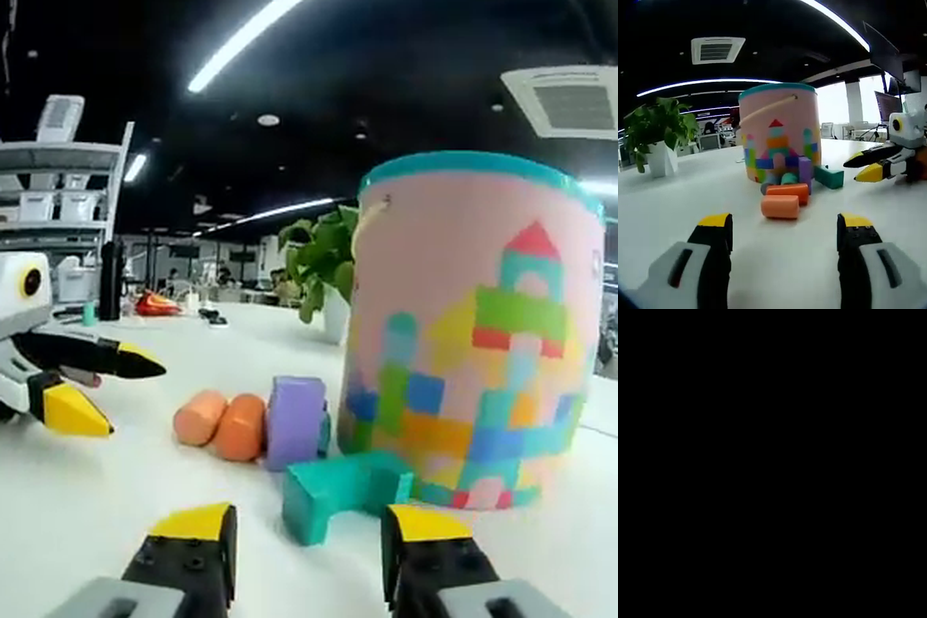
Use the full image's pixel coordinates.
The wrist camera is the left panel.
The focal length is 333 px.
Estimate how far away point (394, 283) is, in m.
0.179
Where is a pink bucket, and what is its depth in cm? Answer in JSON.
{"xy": [484, 337], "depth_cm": 14.7}
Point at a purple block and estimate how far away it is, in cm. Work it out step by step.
Location: (299, 421)
Opposite edges: (267, 420), (319, 427)
Size in the image = √((319 - 267)² + (427 - 420)²) = 52 px
Actual size ≈ 3.1 cm
Depth = focal length × actual size / size in the image = 333 × 3.1 / 52 = 19.9 cm
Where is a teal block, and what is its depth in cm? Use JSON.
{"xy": [342, 492], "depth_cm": 15.5}
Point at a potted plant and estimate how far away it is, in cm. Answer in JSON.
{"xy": [319, 258], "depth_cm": 63.1}
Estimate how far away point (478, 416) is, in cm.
15.3
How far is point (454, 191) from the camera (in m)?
0.142
